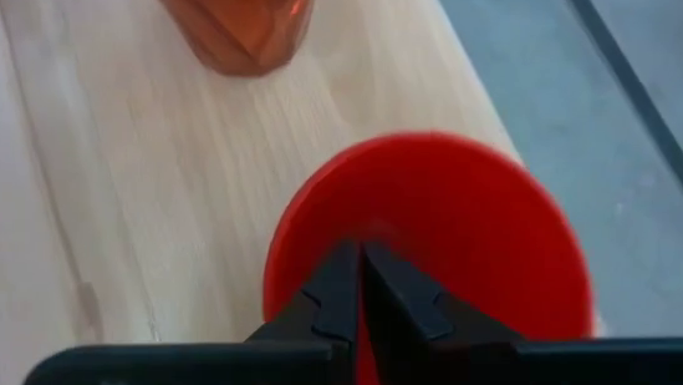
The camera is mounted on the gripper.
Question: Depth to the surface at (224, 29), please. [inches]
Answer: ~6.4 inches

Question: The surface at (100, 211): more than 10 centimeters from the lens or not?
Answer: yes

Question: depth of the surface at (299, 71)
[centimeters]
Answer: ~21.5 centimeters

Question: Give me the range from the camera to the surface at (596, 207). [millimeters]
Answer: ~1292 millimeters

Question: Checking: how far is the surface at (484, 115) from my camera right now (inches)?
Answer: ~8.8 inches

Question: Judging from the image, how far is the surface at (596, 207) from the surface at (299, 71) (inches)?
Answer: ~53.5 inches

